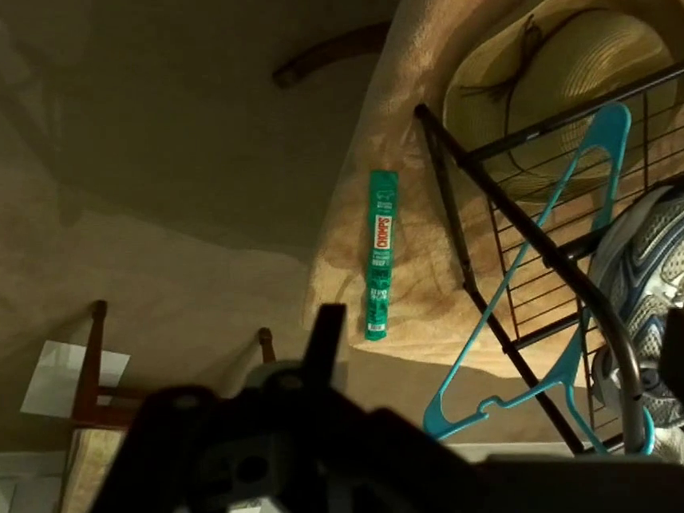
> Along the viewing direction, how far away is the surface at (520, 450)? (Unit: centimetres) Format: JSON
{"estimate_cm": 233.6}
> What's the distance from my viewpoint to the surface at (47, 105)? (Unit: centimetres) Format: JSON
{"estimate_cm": 131.5}
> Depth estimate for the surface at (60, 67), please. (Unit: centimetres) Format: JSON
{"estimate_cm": 127.8}
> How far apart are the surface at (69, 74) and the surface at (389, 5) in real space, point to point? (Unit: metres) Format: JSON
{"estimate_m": 0.703}
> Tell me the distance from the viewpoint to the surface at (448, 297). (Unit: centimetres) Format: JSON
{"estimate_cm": 83.9}
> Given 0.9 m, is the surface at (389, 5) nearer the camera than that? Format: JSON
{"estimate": false}
